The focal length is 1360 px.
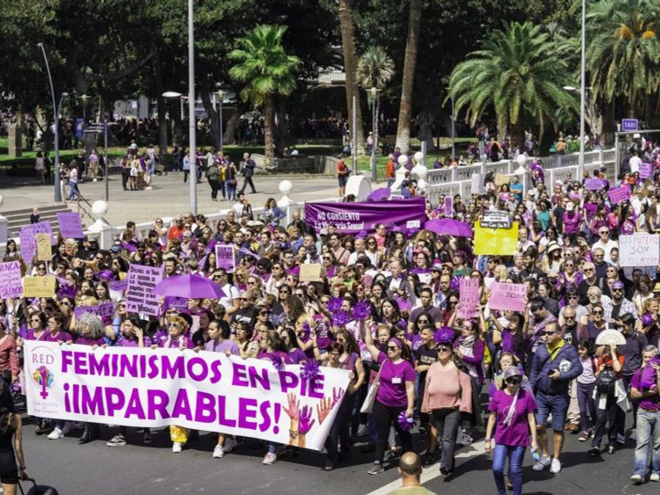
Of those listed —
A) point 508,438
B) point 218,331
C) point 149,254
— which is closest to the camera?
point 508,438

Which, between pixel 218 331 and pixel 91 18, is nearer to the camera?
pixel 218 331

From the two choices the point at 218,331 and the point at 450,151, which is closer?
the point at 218,331

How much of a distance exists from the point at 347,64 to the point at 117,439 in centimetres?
3345

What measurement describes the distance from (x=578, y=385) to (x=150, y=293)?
17.7 ft

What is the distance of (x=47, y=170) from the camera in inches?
1964

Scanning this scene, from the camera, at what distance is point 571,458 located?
43.1ft

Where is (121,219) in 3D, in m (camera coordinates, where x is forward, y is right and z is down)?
(36.71, -5.62, -0.76)

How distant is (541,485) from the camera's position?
12.3m

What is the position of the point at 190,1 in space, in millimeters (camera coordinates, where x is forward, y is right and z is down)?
(31209, -3206, -5646)

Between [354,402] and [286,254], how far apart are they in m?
5.84

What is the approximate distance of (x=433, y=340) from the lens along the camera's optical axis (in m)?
13.2

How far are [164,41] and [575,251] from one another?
120 feet

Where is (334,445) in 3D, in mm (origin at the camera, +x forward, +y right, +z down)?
(13048, 42, 1900)

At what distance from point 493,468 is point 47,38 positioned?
137 feet

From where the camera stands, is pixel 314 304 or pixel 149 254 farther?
pixel 149 254

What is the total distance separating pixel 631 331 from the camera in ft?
44.1

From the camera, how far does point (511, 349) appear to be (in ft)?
46.2

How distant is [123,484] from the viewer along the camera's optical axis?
12585 mm

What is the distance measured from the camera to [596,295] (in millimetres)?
14661

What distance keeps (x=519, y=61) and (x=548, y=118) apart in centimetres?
222

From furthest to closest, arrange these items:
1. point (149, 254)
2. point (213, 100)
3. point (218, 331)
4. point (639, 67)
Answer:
point (213, 100) → point (639, 67) → point (149, 254) → point (218, 331)

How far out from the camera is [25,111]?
2258 inches
